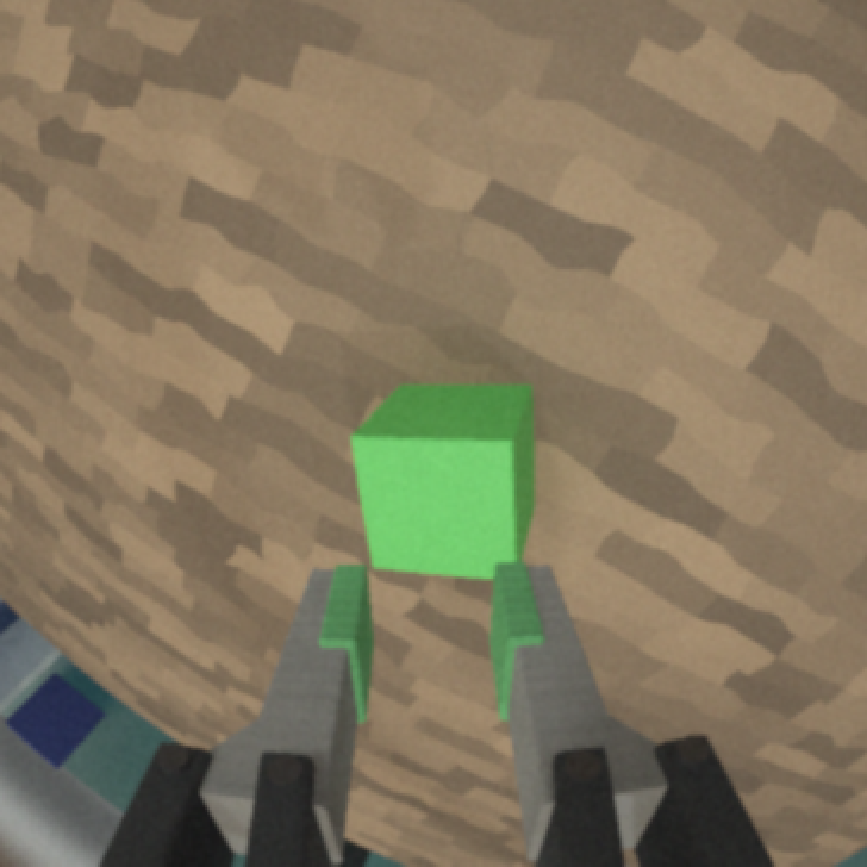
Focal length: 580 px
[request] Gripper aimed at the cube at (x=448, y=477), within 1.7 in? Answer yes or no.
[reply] yes
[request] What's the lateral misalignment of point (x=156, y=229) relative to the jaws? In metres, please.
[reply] About 0.145 m to the left, I think.
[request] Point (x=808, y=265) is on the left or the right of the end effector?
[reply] Hmm, right.
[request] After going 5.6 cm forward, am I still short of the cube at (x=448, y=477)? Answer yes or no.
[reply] yes
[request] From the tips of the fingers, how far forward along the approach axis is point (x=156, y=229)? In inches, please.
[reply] Roughly 8.0 in.
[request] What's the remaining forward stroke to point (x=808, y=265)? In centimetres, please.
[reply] 11.5 cm in the pointing direction.
